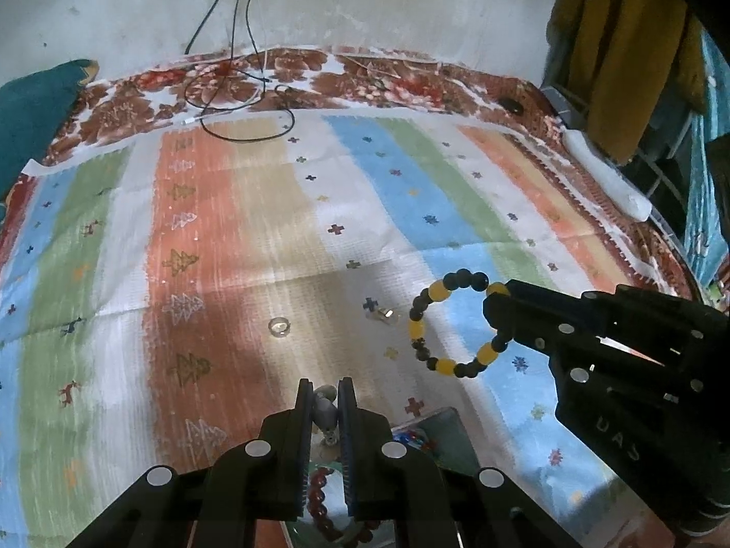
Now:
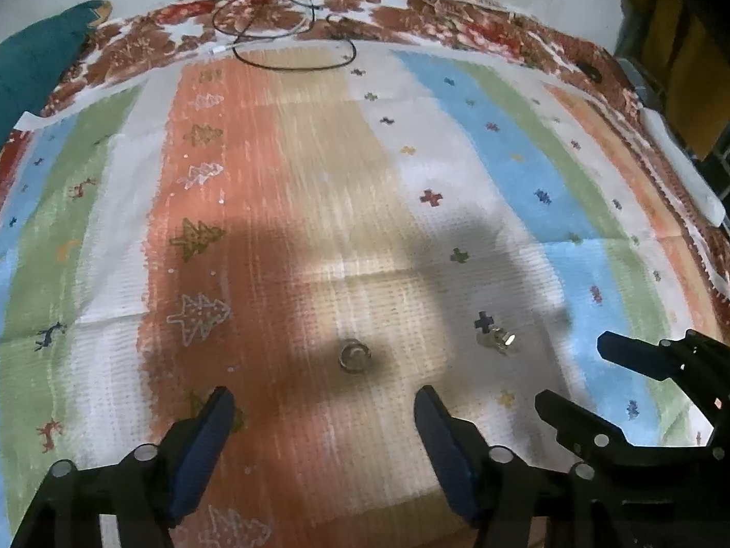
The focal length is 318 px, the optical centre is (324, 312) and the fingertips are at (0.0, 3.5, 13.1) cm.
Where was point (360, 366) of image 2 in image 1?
[284, 333]
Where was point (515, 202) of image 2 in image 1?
[405, 225]
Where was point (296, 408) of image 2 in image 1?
[244, 360]
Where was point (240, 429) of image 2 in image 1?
[208, 372]
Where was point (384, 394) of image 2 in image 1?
[300, 350]
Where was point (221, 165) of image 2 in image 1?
[195, 214]
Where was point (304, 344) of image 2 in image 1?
[248, 321]
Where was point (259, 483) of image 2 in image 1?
[220, 405]
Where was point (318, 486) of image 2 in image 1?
[258, 406]
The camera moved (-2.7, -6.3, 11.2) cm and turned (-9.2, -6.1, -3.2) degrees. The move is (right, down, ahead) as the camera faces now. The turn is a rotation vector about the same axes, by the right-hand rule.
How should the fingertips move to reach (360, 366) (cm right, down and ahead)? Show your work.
In image 1: (284, 333)
Lens distortion: small
Without the rotation = (284, 333) rotated by (9.2, 6.1, 3.2) degrees = (318, 281)
Parallax in y = 281 - 366 = -85 px
Pixels from centre = 281 - 312 = -31 px
Depth = (focal length * move down - pixels from centre * move ahead) / parallax = (318 * (-6.3) - (-31) * 11.2) / (-85) = (-2003.4 - (-347.2)) / (-85) = -1656.2 / (-85) = 19.5 cm
Right of the camera = (x - centre x) * depth / focal length = (360 - 324) * 19.5 / 318 = 2.2 cm
Down from the camera = (y - centre y) * depth / focal length = (366 - 312) * 19.5 / 318 = 3.3 cm
Offset = (right, down, depth) - fingertips = (2.2, 3.3, 19.5) - (0.0, 3.5, 13.1) = (2.2, -0.2, 6.4) cm
Would closing now pinch that exact spot? no
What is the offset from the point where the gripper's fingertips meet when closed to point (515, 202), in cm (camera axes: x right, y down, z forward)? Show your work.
In image 1: (405, 225)
Lens distortion: too large to triangulate
Depth by eye: about 24.8 cm
Right of the camera: about 18.1 cm
Down from the camera: about -10.4 cm
Offset = (right, down, depth) - fingertips = (18.1, -10.4, 24.8) - (0.0, 3.5, 13.1) = (18.1, -13.9, 11.7) cm
Would closing now pinch that exact spot? no
